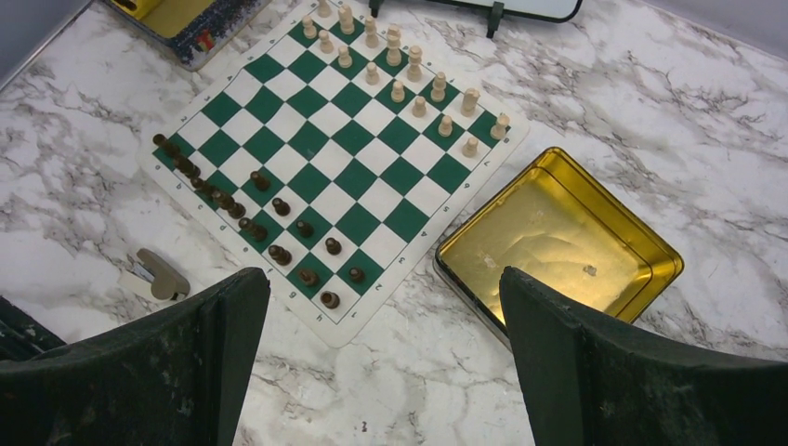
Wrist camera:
Lateral offset direction of the dark pawn seen at (x=258, y=232) relative to the TCP: left or right?
Pretty sure it's left.

To grab the board seen at (x=373, y=178), do I steer left or right?
Confirmed: left.

How far must I push the gripper forward so the fingertips line up with the board seen at (x=373, y=178)? Roughly is fine.
About 250 millimetres along the axis.

With 80 millimetres more along my pointing direction, would I still be short of the dark pawn seen at (x=258, y=232)? Write 1 for yes and 0 for no.
1

